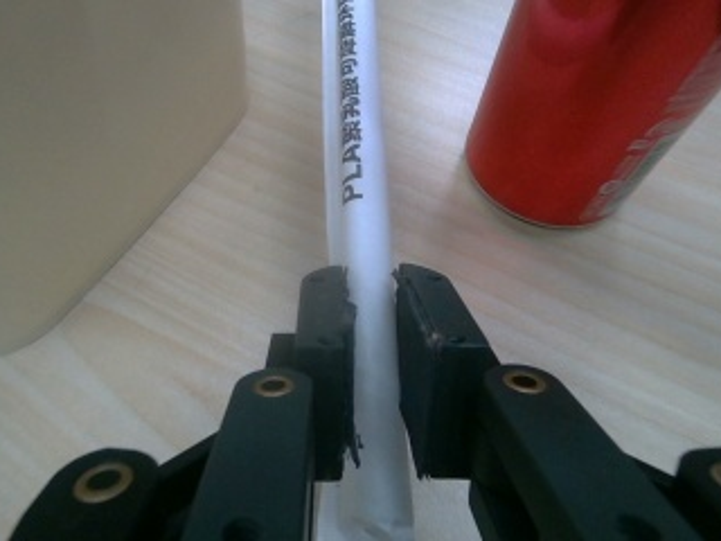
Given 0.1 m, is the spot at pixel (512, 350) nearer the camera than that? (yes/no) no
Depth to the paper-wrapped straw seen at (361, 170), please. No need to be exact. 12 cm
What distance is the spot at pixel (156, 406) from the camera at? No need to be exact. 13 cm
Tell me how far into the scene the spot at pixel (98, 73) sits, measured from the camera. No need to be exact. 11 cm
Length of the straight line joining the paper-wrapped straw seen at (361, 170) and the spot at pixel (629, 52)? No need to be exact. 6 cm
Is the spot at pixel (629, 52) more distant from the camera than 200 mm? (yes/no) no
